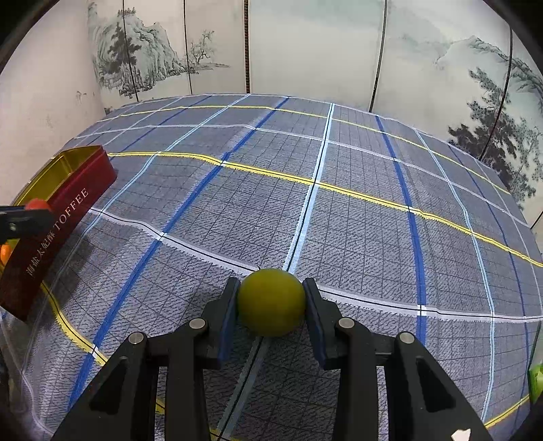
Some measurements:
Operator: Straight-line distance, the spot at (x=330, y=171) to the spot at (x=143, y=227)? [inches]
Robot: approx. 7.7 in
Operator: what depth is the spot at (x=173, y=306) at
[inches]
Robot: approx. 4.7 in
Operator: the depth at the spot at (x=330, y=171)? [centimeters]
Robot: approx. 21.4 cm
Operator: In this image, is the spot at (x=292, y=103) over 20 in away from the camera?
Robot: no
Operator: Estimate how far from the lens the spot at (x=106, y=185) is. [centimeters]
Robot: approx. 20.1 cm
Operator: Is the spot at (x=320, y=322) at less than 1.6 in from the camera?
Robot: no
